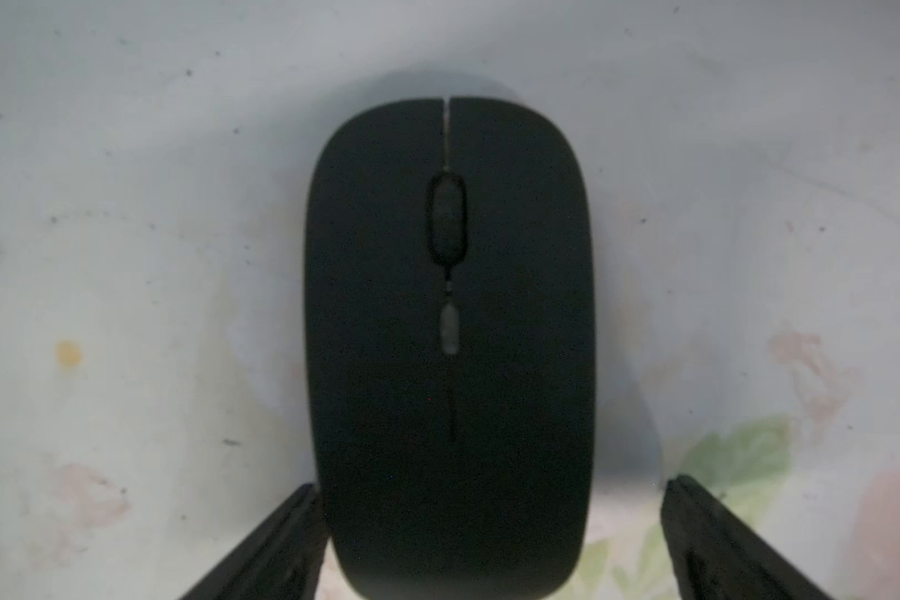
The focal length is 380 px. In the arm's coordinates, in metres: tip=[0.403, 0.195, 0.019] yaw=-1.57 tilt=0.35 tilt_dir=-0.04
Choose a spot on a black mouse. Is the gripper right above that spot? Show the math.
Black mouse: at (450, 311)
Going straight down, the gripper lands at: (488, 494)
Offset right in the image ≈ -0.008 m
Offset up in the image ≈ 0.048 m
Image right, in the arm's axes = (cos(yaw), sin(yaw)) = (cos(-1.57), sin(-1.57)) = (0.001, -1.000)
Image up, in the arm's axes = (-sin(yaw), cos(yaw)) = (1.000, 0.001)
Move = offset right * image right + offset up * image up = -0.008 * (0.001, -1.000) + 0.048 * (1.000, 0.001) = (0.048, 0.008) m
Target = tip + move = (0.403, 0.195) + (0.048, 0.008) = (0.451, 0.203) m
Length of the move = sqrt(0.048^2 + 0.008^2) = 0.049 m
Lined up (within 0.02 m)? 0.049 >= 0.02, so no
